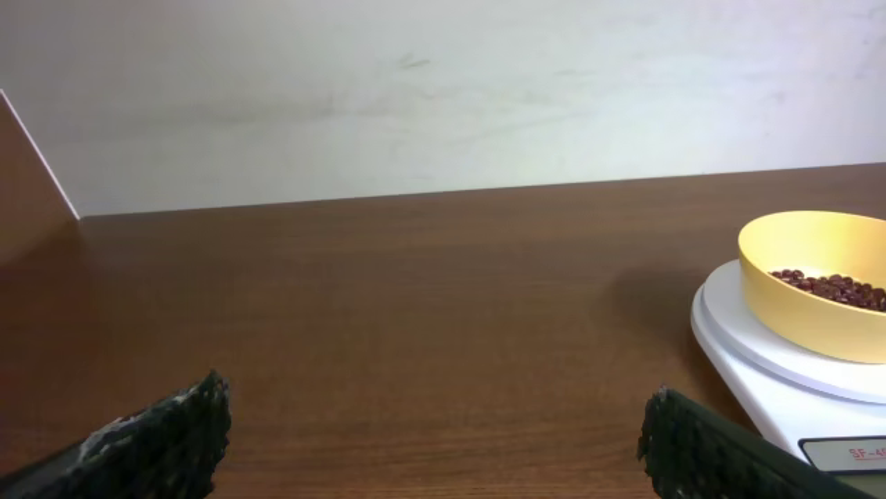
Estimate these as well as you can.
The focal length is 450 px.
the bowl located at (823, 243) distance (gripper tips) (cm): 35.8
the scale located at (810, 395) forward separation from fingertips along the gripper's pointing direction (cm): 12.5
the scale lateral side vs the fingertips: right
